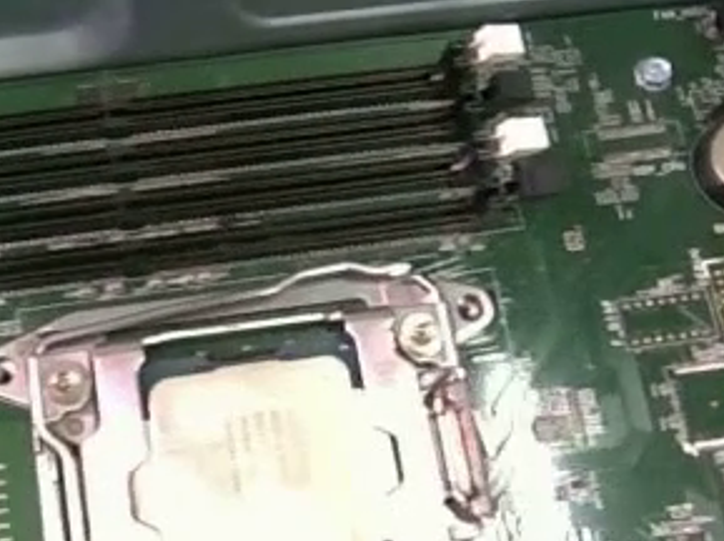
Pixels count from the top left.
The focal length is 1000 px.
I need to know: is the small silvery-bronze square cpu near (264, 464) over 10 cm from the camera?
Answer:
yes
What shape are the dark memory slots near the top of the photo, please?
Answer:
Long, narrow and straight
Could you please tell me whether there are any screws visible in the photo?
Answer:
Yes, there are screws visible.
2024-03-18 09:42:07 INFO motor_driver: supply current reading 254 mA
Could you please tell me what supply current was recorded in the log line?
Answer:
The recorded supply current was 254 mA.
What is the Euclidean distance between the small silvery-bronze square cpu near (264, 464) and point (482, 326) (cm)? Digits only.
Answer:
5.4
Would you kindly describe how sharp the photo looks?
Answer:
Rather blurry and soft
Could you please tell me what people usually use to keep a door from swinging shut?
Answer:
A doorstop
